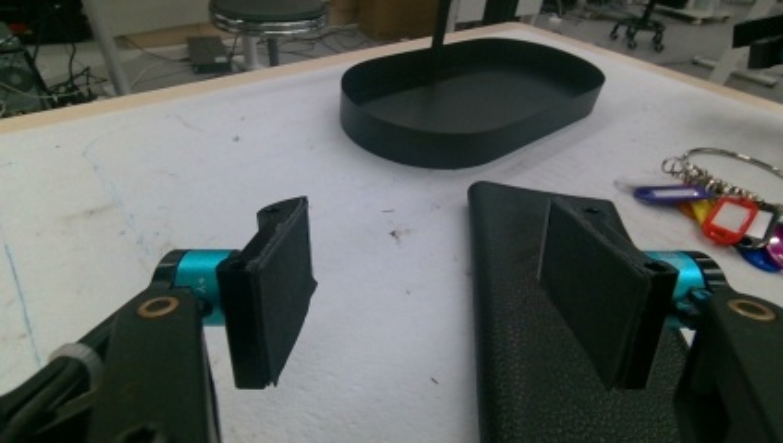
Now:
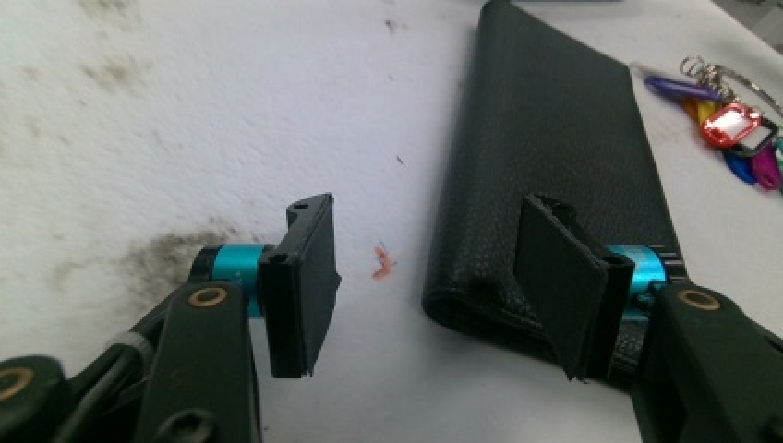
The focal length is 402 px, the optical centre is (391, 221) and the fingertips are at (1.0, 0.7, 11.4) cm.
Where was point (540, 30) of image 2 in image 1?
[525, 197]
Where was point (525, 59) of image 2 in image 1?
[518, 228]
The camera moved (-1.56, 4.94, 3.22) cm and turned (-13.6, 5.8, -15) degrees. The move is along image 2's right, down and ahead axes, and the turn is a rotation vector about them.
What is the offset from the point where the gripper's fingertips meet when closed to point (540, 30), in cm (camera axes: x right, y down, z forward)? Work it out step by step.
Same point in image 1: (525, 197)
Lens distortion: small
Corrected for the turn = (525, 197) rotated by (13.6, -5.8, 15) degrees = (499, 132)
Disparity in y = 132 - 30 = 102 px
Pixels from centre = 132 - 221 = -89 px
Depth = (focal length × move down - pixels from centre × move ahead) / disparity = (402 × 4.94 - (-89) × 3.22) / 102 = (1985.88 - (-286.58)) / 102 = 2272.46 / 102 = 22.3 cm
Right of the camera ≈ 8.3 cm
Down from the camera ≈ -10.8 cm
From the fingertips = (right, down, depth) - fingertips = (8.3, -10.8, 22.3) - (1.0, 0.7, 11.4) = (7.3, -11.5, 10.9) cm
Between the fingers? no
